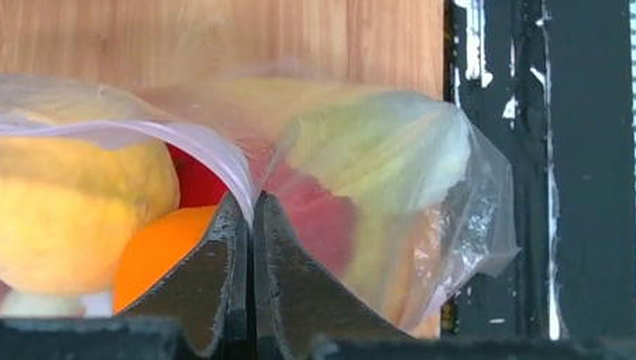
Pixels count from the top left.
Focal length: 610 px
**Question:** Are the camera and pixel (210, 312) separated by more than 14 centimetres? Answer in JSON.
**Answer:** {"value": false}

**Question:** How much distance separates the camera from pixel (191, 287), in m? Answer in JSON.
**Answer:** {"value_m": 0.087}

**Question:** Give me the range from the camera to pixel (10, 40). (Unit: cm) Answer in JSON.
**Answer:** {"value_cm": 47.2}

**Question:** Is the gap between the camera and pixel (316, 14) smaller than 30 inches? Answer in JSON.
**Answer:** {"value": true}

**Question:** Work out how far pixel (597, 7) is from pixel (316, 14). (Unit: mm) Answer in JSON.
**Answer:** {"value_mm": 193}

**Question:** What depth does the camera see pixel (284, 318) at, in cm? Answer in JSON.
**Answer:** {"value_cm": 7.7}

